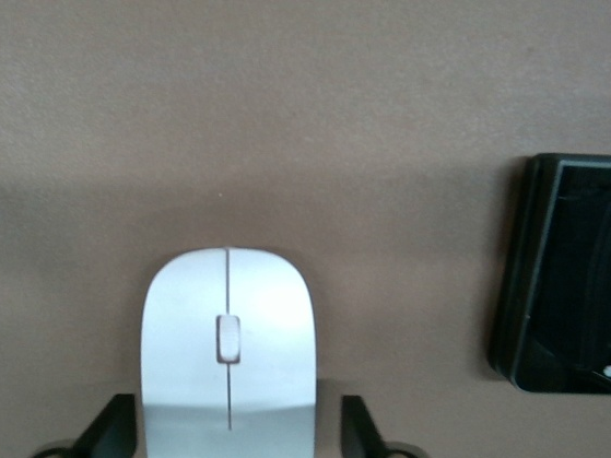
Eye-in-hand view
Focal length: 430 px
### Say how far the tool tip is from the mouse. Roughly is fine.
5 cm.

